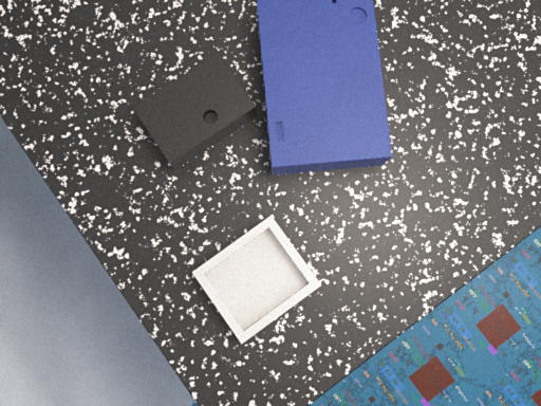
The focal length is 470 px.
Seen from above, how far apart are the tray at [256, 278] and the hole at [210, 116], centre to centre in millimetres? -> 182
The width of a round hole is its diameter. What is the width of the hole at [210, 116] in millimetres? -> 16
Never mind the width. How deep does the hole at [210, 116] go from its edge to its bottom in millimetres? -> 10
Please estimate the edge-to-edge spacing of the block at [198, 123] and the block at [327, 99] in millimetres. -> 11
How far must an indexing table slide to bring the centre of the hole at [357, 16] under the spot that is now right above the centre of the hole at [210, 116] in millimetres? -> 195
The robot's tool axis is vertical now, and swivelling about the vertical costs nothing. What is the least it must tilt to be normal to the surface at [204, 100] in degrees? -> 0
